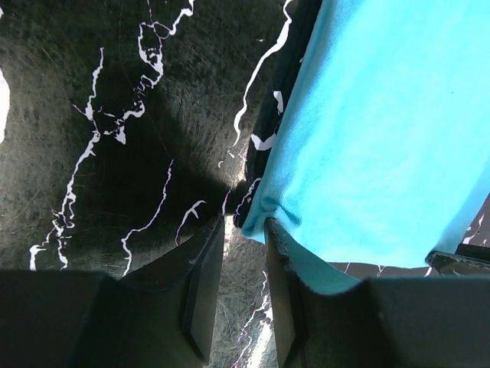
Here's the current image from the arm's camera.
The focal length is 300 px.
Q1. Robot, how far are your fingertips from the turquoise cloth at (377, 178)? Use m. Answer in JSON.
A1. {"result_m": 0.087}

